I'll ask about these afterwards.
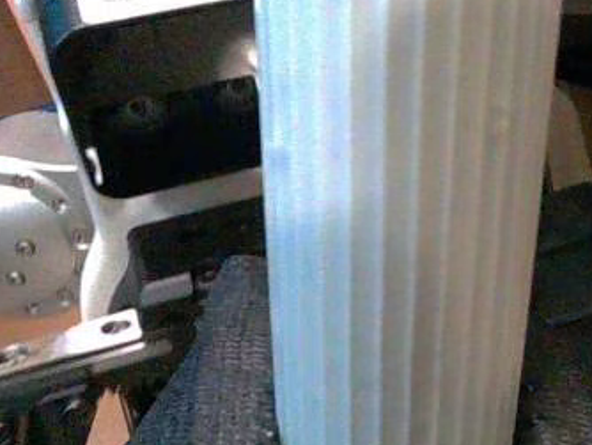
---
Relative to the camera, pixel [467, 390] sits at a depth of 5.9 cm.
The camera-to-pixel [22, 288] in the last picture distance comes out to 23.7 cm.
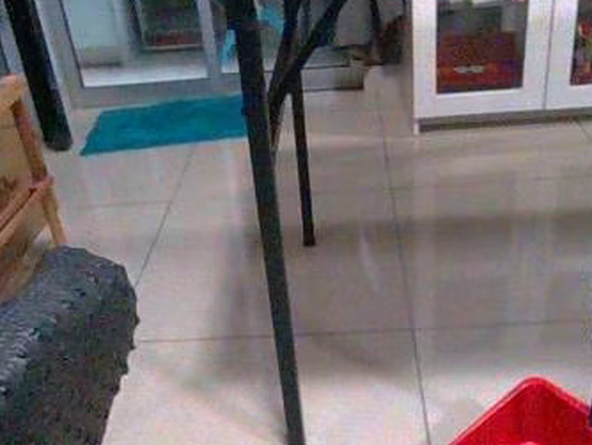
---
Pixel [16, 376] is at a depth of 6.7 cm.
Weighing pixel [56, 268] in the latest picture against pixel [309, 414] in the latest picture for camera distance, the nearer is pixel [56, 268] in the latest picture.
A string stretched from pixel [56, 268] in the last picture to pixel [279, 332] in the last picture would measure 86.7 cm.
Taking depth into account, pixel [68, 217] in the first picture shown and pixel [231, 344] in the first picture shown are 16.9 cm apart.
